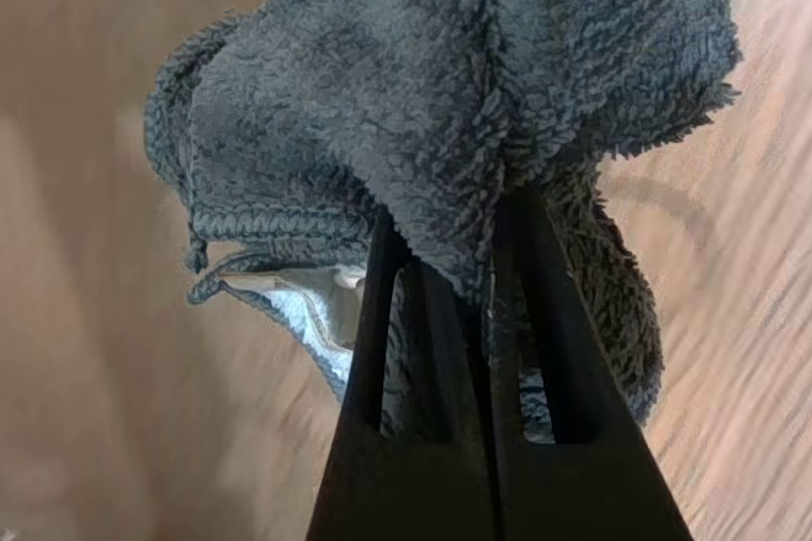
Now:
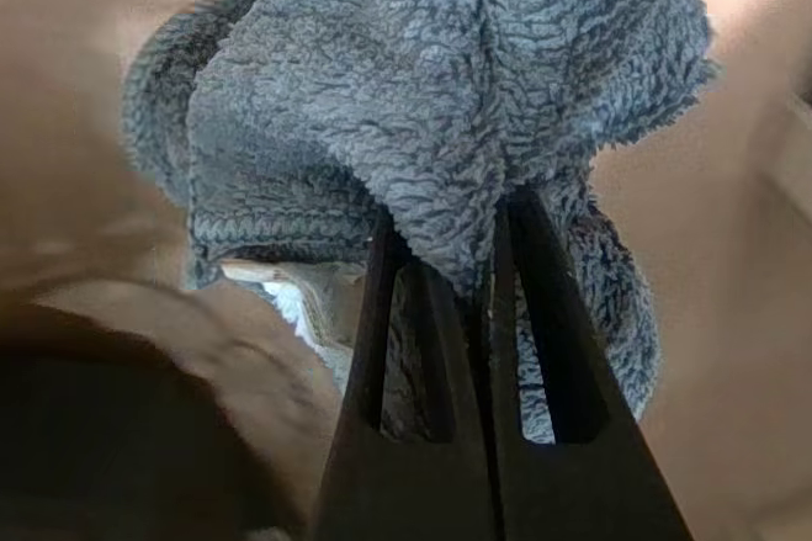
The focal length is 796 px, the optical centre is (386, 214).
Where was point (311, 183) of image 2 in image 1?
moved
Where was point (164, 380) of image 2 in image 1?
out of view
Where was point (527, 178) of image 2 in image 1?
moved
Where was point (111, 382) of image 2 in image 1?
out of view
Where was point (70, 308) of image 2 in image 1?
out of view
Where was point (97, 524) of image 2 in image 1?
out of view
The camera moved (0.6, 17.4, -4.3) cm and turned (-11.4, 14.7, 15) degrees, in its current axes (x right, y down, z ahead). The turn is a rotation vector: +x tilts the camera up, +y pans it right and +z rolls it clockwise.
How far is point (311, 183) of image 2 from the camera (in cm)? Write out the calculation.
Match in image 1: it moved, so can't triangulate
Depth by eye ~ 12.7 cm
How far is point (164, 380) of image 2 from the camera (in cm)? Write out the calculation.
Match in image 1: out of view, so can't triangulate
Depth by eye ~ 56.1 cm
